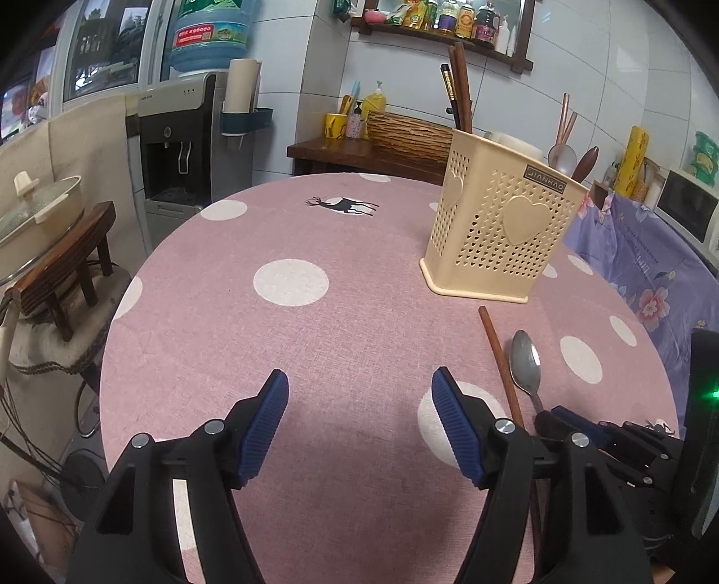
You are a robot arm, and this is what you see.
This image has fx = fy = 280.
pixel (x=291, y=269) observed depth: 26.2 cm
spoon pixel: (x=526, y=360)
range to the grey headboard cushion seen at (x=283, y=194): not found
